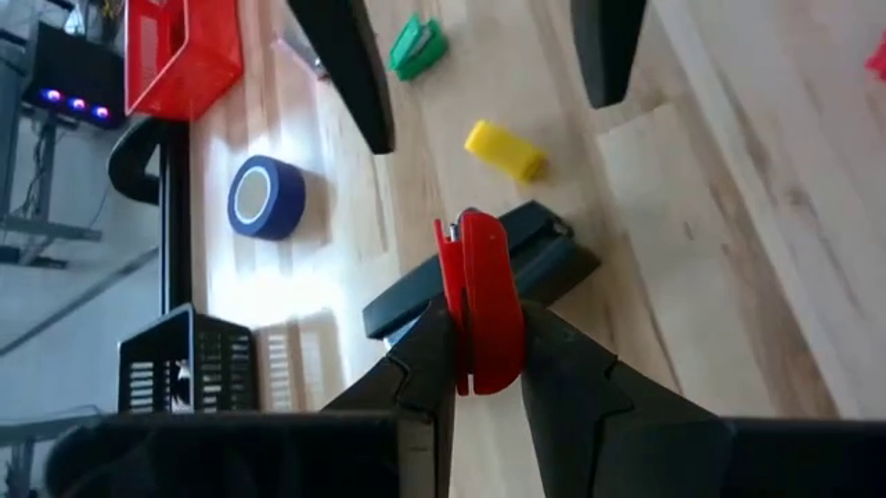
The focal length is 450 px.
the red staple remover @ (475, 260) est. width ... 1.4 centimeters.
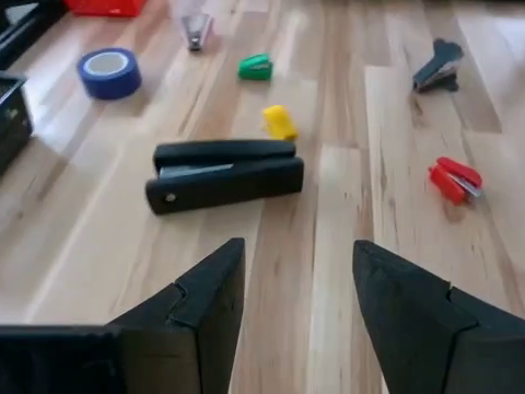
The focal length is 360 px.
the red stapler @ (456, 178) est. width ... 4.1 centimeters.
